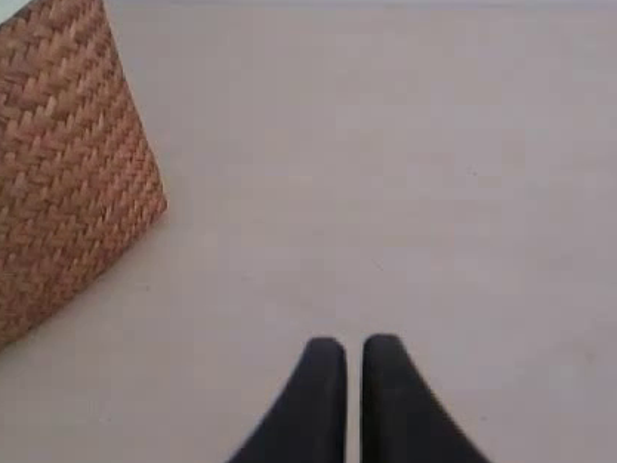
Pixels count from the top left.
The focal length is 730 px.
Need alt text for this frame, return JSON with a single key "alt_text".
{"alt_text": "Wrist camera view of dark gripper fingers over a plain pale surface, with part of a brown item at the upper left."}
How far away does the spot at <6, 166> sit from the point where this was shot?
About 33.7 centimetres.
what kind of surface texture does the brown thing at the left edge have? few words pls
Woven, basket-like weave
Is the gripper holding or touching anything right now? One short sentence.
No, there is nothing between the dark gripper fingers.
